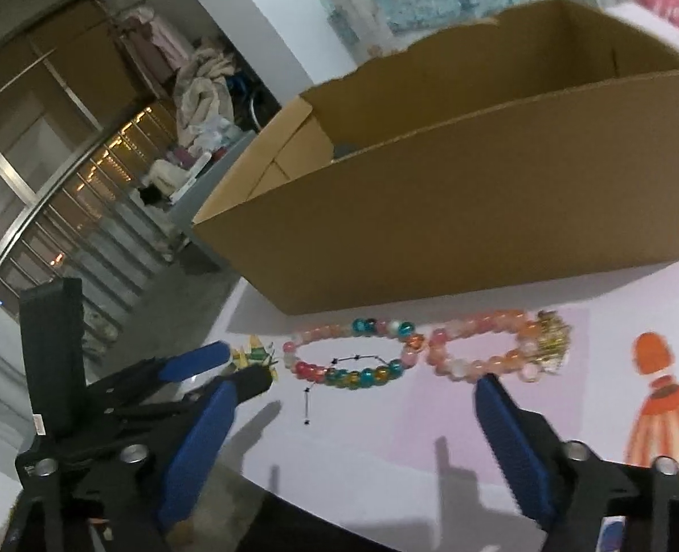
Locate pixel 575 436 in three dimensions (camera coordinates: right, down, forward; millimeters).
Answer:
(91, 62, 101)

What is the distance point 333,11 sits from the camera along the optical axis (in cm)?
158.1

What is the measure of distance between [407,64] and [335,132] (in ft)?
0.351

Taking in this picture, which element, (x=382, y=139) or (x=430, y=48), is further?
(x=382, y=139)

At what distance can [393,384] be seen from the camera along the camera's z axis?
169mm

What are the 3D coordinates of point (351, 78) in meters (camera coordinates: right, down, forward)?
(0.009, -0.184, 0.286)

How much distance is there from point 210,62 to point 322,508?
7.101 feet

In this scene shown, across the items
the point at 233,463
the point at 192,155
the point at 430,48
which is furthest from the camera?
the point at 192,155

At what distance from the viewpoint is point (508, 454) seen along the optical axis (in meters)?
0.074

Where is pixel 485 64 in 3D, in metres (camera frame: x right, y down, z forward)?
(0.119, -0.180, 0.235)

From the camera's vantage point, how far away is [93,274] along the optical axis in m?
1.982

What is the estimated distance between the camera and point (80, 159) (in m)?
1.805

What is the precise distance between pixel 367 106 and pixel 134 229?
92.68 inches

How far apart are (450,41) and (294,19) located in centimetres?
170.2

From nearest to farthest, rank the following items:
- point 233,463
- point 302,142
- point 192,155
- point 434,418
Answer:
point 434,418 → point 233,463 → point 302,142 → point 192,155

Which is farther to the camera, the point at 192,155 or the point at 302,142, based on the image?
the point at 192,155

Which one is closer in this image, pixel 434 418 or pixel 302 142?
pixel 434 418

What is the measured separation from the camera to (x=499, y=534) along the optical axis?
0.309 ft

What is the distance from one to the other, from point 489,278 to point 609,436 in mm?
98

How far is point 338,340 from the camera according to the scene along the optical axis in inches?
8.29

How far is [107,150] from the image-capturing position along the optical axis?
76.14 inches

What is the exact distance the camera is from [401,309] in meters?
0.198
